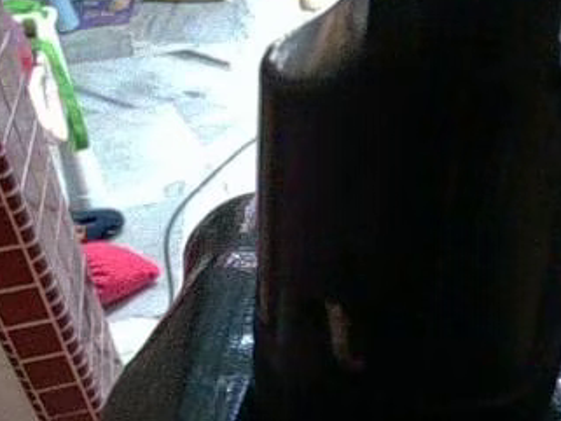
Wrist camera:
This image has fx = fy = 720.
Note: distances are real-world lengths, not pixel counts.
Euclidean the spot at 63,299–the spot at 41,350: 6.2 cm.
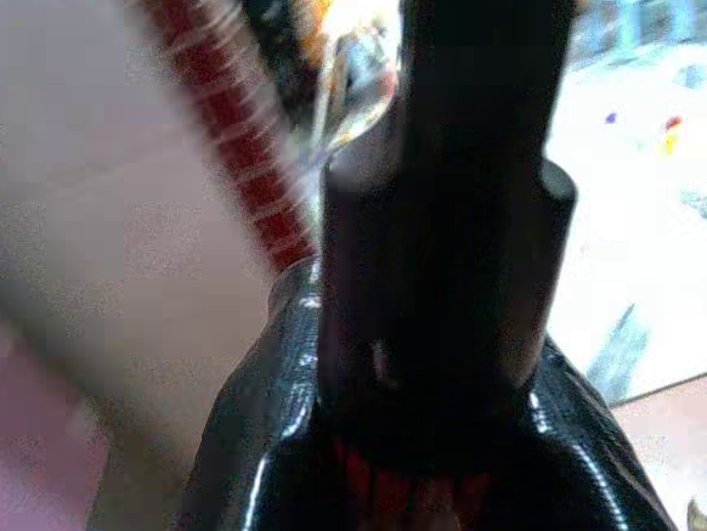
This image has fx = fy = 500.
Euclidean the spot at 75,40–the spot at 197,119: 13.2 cm.
